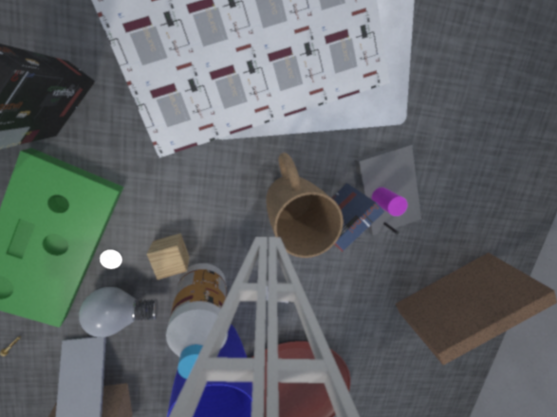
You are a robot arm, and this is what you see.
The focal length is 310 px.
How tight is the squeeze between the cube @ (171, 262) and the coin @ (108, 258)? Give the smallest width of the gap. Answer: 1.7 in
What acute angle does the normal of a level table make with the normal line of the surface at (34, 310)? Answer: 0 degrees
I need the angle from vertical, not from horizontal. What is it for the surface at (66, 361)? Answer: 59 degrees
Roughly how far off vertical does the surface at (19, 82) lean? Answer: 0 degrees
